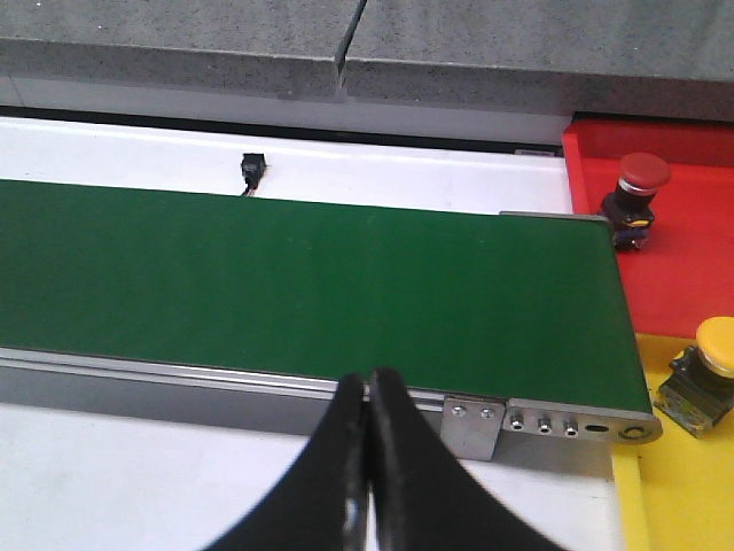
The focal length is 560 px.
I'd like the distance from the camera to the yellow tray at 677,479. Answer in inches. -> 13 inches
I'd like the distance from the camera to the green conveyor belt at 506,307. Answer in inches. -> 14 inches
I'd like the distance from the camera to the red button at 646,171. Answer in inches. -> 17 inches
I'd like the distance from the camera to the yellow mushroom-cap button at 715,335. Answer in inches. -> 13 inches
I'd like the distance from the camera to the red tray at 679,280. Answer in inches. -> 18 inches
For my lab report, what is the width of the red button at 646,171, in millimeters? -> 35 millimeters
